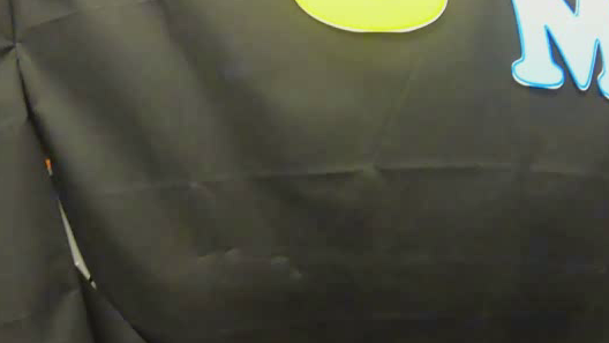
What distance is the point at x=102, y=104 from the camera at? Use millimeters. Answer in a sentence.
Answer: In camera coordinates, the point at x=102, y=104 has a depth of 584 mm.
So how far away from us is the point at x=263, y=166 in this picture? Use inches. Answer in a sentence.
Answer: From the lens, the point at x=263, y=166 is about 26.8 in away.
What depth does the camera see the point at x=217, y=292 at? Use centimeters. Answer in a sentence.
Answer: The camera is separated from the point at x=217, y=292 by 75.4 cm.
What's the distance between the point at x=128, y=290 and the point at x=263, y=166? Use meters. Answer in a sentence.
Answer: The Euclidean distance from the point at x=128, y=290 to the point at x=263, y=166 measures 0.437 m.
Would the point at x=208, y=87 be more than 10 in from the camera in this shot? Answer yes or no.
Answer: yes
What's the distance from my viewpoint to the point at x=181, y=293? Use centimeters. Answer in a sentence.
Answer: The range from the camera to the point at x=181, y=293 is 74.4 cm.
